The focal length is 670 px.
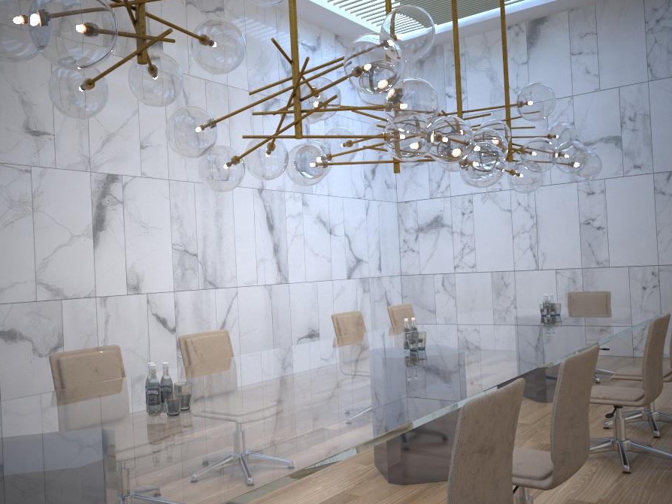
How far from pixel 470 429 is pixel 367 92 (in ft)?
5.76

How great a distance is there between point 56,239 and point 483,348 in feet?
13.5

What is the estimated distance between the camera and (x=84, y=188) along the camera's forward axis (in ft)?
21.4

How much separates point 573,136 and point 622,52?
374cm

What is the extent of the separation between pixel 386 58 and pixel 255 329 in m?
5.81

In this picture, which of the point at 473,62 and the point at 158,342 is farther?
the point at 473,62

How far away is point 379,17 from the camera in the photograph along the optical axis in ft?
34.0

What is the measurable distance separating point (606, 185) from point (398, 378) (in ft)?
23.5

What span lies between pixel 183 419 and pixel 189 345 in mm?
2062

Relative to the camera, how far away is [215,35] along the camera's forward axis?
3308 millimetres

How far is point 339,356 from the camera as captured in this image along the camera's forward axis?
4407 mm

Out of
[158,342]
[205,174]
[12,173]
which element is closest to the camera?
[205,174]

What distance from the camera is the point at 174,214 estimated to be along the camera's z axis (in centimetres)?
745

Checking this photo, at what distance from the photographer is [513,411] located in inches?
90.9

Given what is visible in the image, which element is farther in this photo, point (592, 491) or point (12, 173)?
point (12, 173)

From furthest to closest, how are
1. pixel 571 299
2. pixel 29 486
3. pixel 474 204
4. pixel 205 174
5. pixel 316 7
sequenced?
pixel 474 204 > pixel 316 7 > pixel 571 299 > pixel 205 174 > pixel 29 486

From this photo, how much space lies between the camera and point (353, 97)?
1055 centimetres

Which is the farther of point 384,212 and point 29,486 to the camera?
point 384,212

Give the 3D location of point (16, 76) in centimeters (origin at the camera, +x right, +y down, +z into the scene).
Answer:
(-291, -159, 602)

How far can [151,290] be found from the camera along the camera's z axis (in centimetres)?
712

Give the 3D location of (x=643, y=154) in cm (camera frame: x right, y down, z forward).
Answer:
(420, -133, 921)

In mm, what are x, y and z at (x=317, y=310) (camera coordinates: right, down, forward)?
(-264, 836, 9483)

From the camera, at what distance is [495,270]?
10454mm
